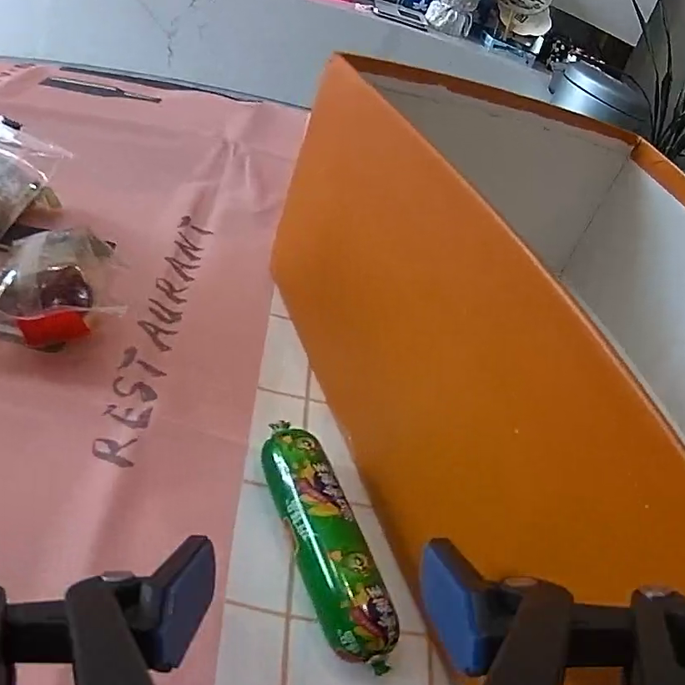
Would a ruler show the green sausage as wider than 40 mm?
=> No
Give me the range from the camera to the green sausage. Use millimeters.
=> 189 mm
